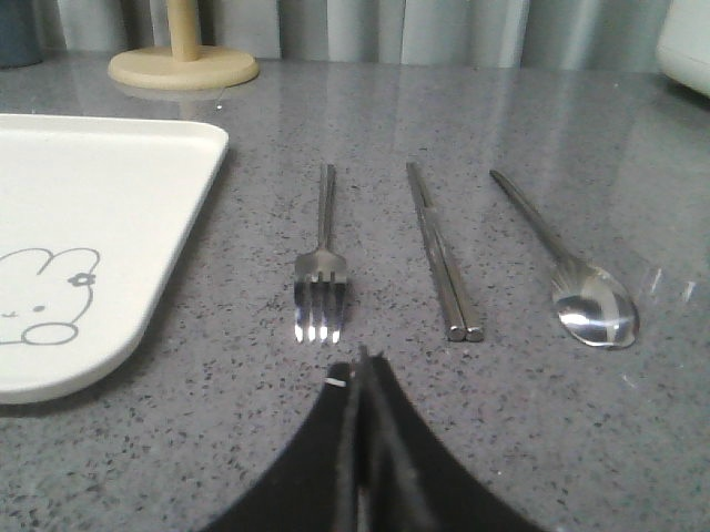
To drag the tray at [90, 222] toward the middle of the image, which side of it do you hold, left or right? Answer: right
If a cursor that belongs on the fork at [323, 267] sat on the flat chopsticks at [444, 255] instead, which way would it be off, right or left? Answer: right
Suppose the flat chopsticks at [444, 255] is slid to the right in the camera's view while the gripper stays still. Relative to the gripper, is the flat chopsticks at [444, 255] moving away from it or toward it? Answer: away from it
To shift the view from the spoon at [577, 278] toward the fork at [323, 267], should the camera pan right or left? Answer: left
